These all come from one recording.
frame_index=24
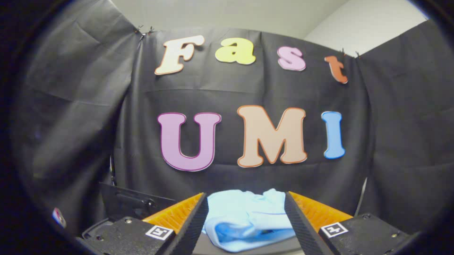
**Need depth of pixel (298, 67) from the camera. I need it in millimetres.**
757

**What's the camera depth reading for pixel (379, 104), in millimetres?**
645

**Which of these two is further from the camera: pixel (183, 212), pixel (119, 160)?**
pixel (119, 160)

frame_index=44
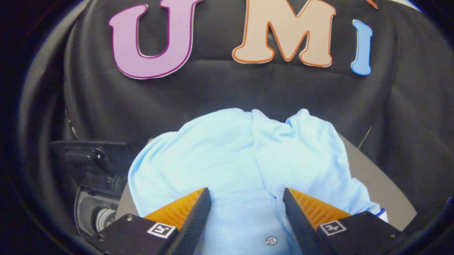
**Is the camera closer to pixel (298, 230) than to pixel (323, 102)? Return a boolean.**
True

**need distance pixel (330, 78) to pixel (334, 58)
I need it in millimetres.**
83

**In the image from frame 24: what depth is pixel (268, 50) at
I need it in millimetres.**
768

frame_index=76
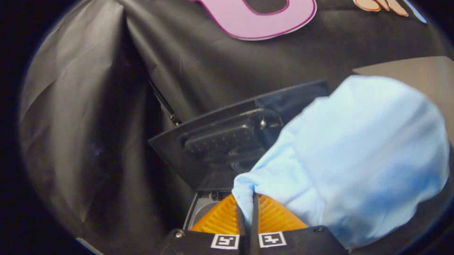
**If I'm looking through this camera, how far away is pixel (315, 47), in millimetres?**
270

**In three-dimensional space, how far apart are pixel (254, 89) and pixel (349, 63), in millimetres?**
265

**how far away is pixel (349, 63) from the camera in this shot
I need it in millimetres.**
255

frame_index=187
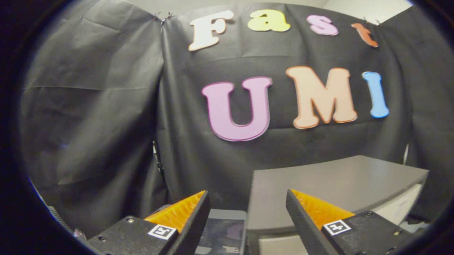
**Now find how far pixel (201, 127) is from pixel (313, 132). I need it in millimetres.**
285

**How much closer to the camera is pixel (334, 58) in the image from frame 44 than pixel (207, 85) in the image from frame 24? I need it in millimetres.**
343

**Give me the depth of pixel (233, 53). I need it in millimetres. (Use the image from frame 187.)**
367

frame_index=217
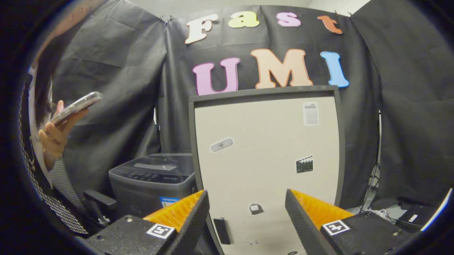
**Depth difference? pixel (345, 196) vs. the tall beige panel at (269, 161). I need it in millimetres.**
326

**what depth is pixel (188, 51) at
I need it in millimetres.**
795

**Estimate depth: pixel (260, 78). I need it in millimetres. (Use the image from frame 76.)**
369

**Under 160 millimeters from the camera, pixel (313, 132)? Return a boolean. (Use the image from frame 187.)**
False

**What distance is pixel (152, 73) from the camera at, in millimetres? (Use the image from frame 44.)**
400

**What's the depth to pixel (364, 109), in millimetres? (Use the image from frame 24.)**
713

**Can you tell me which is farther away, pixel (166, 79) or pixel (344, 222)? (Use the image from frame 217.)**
pixel (166, 79)

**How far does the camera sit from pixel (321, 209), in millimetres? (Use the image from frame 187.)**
85

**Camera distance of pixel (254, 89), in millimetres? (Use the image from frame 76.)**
390

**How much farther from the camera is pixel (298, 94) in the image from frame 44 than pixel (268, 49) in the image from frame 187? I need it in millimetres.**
100

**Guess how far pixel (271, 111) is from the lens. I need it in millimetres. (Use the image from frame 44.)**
481

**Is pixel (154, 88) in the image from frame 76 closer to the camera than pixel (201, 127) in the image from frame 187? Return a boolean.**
False

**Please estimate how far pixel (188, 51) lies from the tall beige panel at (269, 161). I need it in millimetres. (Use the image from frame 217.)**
861

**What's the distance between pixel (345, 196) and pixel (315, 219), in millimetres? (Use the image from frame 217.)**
793

